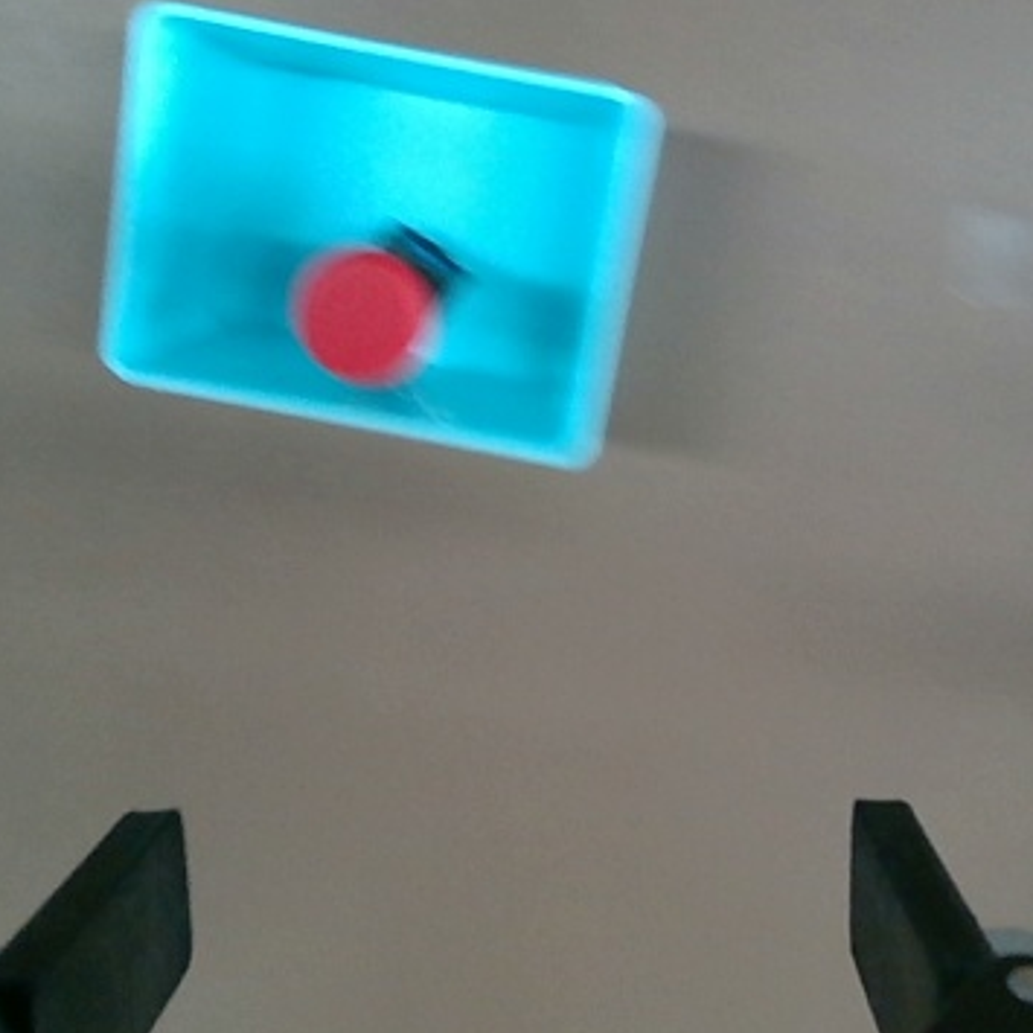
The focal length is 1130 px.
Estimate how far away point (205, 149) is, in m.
0.371
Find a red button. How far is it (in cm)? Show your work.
Position in the image: (365, 312)
Edge pixels: (294, 304), (434, 328)
Apparent size = sqrt((434 - 294)**2 + (328 - 304)**2) = 142 px
Real size ~ 4.0 cm
Depth = focal length * real size / apparent size = 1130 * 4.0 / 142 = 31.8 cm
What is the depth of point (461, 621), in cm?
42.1
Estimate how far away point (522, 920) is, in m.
0.446
